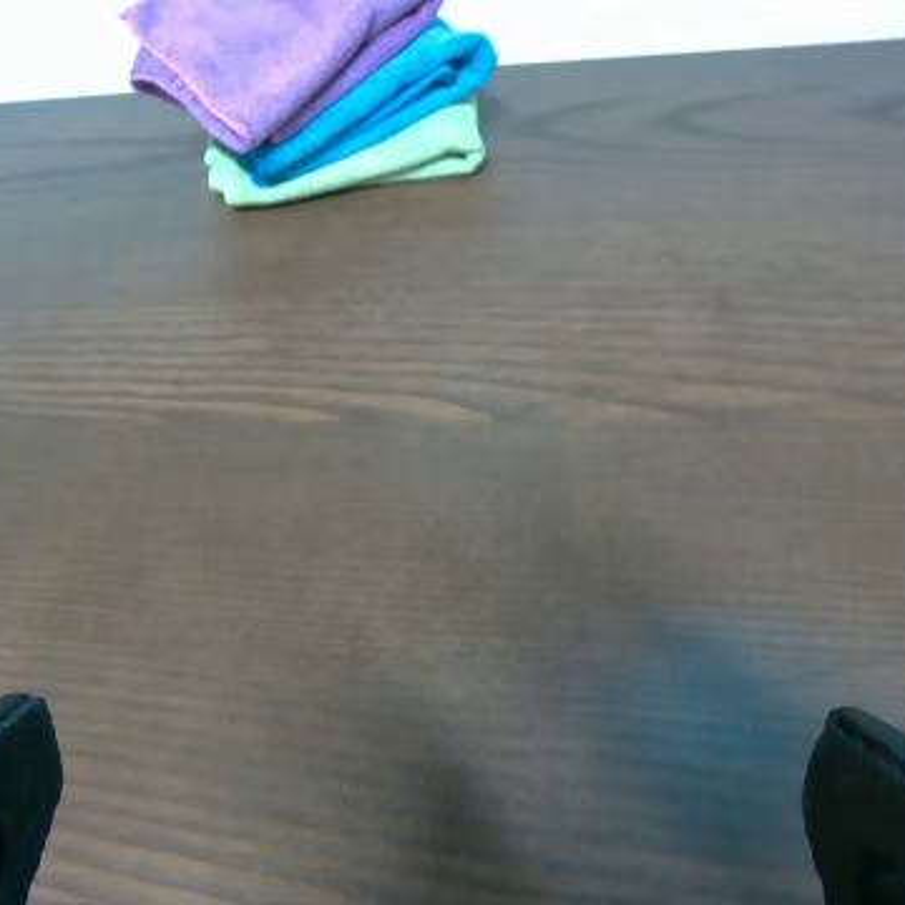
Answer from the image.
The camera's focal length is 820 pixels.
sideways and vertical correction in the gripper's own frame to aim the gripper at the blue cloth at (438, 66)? right 0.2 inches, up 2.6 inches
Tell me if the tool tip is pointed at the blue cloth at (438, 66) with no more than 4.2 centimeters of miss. no
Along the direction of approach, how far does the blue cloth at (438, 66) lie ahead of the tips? 16.5 inches
